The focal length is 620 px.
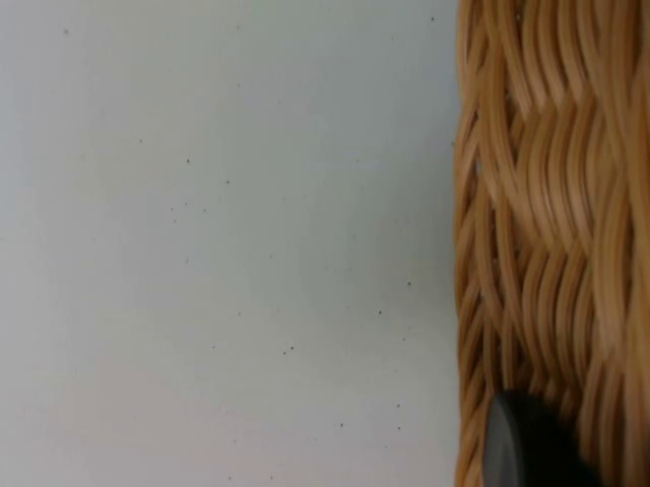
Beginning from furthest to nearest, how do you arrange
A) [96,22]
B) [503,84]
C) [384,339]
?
[384,339]
[96,22]
[503,84]

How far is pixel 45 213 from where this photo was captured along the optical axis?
0.16 m

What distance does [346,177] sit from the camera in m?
0.20

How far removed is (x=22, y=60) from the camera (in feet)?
0.52

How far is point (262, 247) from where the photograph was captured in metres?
0.19

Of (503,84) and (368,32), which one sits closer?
(503,84)

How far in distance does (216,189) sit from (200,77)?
0.03 metres

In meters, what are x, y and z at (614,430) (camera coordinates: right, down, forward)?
(0.042, 0.026, 0.092)

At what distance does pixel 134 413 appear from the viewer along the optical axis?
17.6 cm

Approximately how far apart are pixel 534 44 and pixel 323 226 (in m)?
0.09

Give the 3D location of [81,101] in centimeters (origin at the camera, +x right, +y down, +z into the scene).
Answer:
(-6.5, -4.0, 16.4)

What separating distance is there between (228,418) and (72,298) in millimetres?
57

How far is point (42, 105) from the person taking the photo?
0.16 meters

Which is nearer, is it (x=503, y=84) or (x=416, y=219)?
(x=503, y=84)

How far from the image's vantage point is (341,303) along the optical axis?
0.653 feet

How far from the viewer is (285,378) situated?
19.3 centimetres

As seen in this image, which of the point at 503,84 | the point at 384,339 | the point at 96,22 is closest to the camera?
the point at 503,84

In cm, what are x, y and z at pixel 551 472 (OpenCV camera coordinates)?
(3.1, 3.0, 8.7)

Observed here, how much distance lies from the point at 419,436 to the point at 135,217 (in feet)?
0.39

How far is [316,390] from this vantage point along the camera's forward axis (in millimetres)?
198

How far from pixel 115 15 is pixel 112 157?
3.7 centimetres
